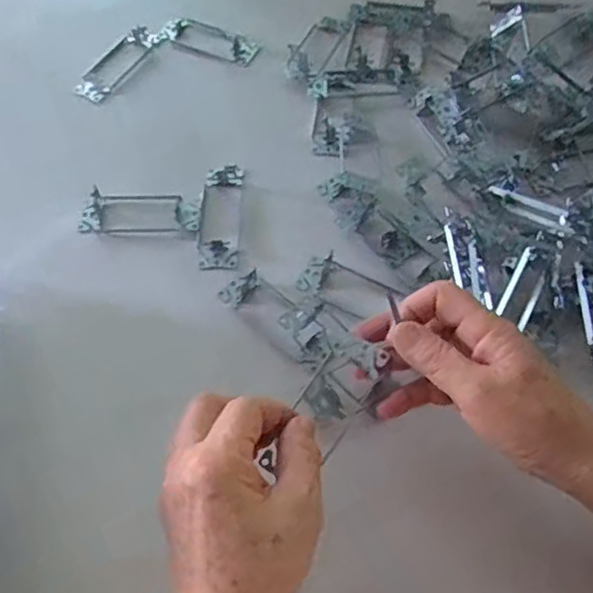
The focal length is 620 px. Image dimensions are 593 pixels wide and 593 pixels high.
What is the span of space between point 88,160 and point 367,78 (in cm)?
27.7

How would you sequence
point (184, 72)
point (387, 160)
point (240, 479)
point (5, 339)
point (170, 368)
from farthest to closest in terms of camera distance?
1. point (184, 72)
2. point (387, 160)
3. point (170, 368)
4. point (5, 339)
5. point (240, 479)

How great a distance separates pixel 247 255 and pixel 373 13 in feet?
1.041

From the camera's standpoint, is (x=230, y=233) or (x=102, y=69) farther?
(x=102, y=69)

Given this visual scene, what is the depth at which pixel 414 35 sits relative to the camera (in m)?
0.629

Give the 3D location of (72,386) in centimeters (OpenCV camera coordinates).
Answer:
(-16.6, 6.7, 46.2)

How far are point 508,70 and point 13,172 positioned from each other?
0.456 metres

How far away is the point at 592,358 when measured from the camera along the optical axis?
45.4 cm

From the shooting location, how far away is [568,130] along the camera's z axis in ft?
1.816

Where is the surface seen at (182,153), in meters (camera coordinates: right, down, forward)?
(-0.103, -0.130, 0.567)

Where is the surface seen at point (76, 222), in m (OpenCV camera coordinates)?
(-0.189, -0.063, 0.536)

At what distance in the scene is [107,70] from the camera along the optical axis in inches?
24.52

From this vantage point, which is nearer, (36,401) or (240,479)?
(240,479)

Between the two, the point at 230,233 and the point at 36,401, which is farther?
the point at 230,233

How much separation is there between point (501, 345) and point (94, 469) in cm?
30.3

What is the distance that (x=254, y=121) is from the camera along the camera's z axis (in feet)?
1.899

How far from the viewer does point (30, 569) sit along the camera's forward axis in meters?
0.407

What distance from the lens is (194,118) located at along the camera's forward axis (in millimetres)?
584

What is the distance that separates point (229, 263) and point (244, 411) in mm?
201

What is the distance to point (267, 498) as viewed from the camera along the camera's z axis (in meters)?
0.313

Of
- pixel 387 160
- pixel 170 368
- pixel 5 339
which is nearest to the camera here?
pixel 5 339

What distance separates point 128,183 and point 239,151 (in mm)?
103

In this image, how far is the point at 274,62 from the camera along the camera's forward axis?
0.614 meters
